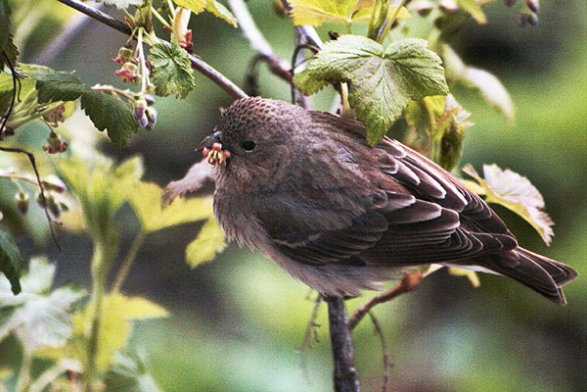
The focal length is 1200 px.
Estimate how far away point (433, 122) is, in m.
0.426
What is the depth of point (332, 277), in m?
0.452
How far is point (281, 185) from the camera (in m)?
0.448
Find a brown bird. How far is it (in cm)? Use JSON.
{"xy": [354, 204], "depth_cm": 42.9}
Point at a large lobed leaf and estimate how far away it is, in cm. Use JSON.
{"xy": [379, 76], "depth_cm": 38.0}
